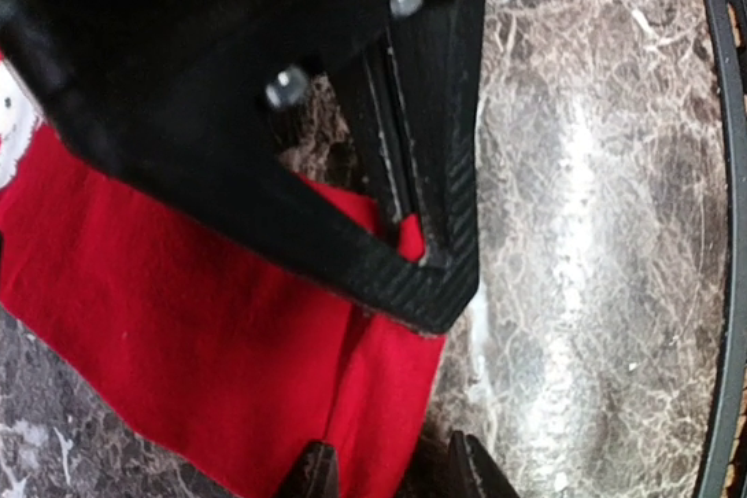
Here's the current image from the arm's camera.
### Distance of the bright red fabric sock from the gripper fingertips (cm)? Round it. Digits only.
5

